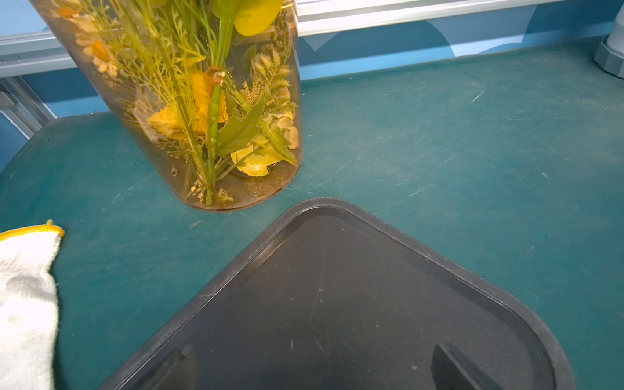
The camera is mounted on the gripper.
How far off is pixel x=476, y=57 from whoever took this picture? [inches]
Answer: ~13.9in
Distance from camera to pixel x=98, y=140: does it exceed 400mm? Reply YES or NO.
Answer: NO
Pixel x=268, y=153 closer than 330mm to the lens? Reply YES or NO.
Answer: YES
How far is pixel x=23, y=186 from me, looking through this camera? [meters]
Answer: ~0.250m
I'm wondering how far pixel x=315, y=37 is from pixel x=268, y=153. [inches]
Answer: ~8.6in
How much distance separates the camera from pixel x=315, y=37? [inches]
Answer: ~13.4in
